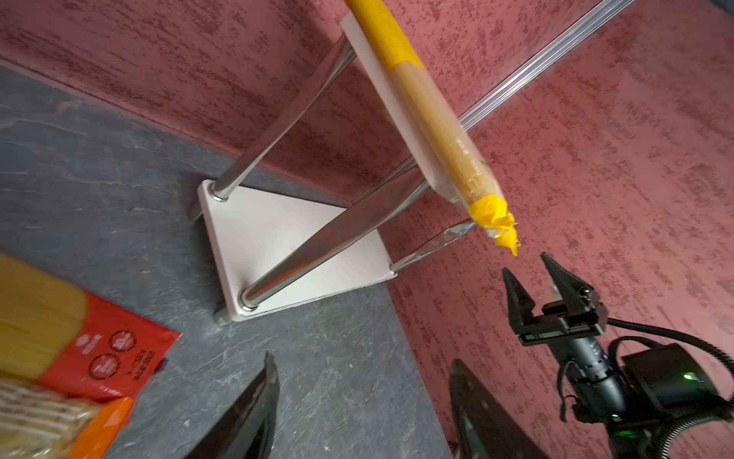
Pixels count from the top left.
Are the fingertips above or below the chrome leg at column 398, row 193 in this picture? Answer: Below
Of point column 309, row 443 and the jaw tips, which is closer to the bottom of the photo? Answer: Point column 309, row 443
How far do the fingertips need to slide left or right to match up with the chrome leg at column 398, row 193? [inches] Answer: Right 1.3 inches
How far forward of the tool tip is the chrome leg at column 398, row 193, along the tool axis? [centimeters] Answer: 16.1 centimeters
